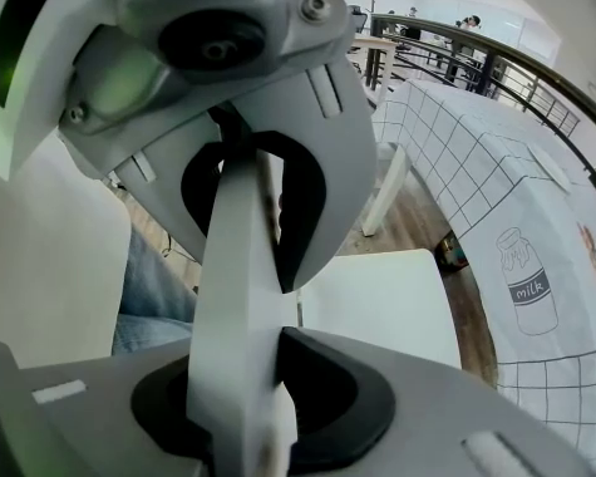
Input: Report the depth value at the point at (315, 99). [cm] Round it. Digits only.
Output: 6
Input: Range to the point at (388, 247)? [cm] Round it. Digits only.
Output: 98
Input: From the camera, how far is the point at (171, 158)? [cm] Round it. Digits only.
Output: 7
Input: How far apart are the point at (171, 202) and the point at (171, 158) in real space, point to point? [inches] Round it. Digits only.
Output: 1
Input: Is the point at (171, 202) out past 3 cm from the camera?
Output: yes
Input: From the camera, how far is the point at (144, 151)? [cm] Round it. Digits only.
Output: 6
